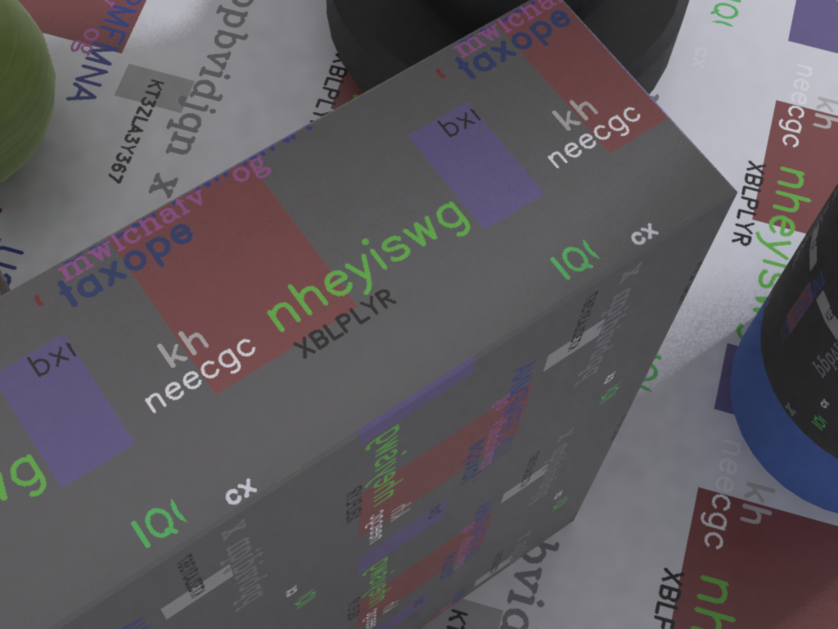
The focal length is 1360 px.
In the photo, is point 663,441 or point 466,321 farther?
point 663,441

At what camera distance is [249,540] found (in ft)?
0.809

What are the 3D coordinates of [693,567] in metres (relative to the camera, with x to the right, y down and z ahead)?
(0.091, 0.084, 0.453)

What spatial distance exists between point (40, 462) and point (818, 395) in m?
0.258

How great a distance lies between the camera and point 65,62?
52.8 centimetres

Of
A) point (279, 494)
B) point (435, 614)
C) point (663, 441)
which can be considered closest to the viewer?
point (279, 494)

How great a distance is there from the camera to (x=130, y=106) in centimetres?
52.1

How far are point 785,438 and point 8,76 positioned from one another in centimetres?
28.3

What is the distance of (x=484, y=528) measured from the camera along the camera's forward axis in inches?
14.71

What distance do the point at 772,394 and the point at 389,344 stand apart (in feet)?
0.754

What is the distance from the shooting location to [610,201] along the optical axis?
25.9 cm

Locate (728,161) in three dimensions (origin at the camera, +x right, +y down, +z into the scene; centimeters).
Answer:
(11.9, -5.8, 52.2)

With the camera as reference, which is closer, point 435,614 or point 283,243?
point 283,243

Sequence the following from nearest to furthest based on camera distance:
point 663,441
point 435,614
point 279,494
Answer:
point 279,494 → point 435,614 → point 663,441

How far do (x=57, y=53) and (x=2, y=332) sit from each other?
31.3 centimetres

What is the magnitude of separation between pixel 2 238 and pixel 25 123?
0.051m

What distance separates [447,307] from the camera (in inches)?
9.76

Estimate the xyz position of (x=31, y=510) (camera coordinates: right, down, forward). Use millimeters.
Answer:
(-65, 33, 228)

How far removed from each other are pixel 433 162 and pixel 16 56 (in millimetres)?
246

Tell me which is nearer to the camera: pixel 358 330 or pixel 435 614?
pixel 358 330

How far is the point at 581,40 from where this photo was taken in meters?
0.275

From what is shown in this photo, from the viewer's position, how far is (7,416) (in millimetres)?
235

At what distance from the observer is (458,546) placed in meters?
0.371
